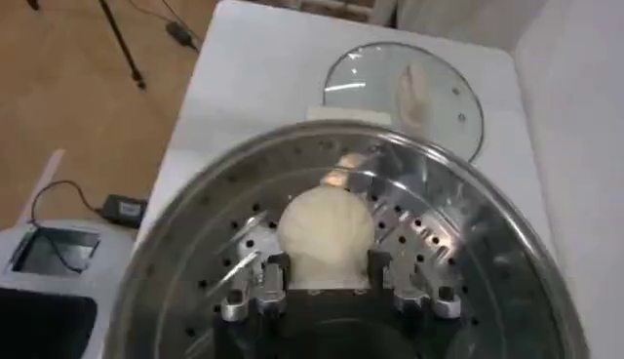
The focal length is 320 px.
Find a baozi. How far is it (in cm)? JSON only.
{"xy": [324, 235], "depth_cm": 18.1}
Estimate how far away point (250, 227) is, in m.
0.281
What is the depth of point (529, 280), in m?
0.219
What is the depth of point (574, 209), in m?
0.456
